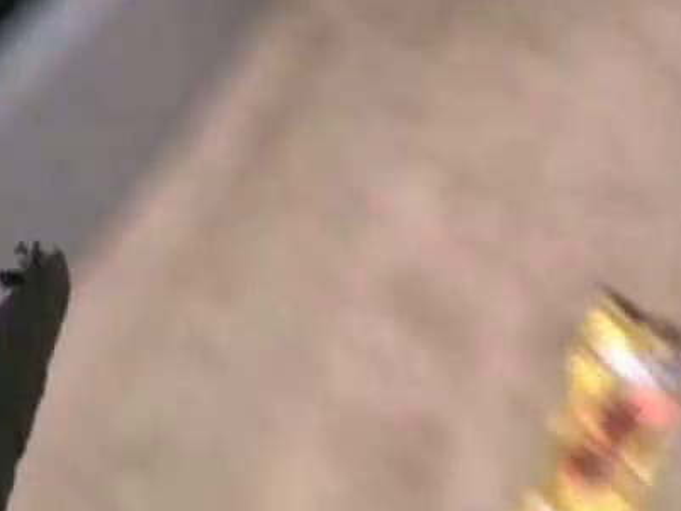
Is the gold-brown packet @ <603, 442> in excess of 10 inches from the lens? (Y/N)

Y

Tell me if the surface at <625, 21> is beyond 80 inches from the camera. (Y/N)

N

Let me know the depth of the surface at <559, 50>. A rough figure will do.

35 inches

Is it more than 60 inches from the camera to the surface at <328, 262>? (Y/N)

N

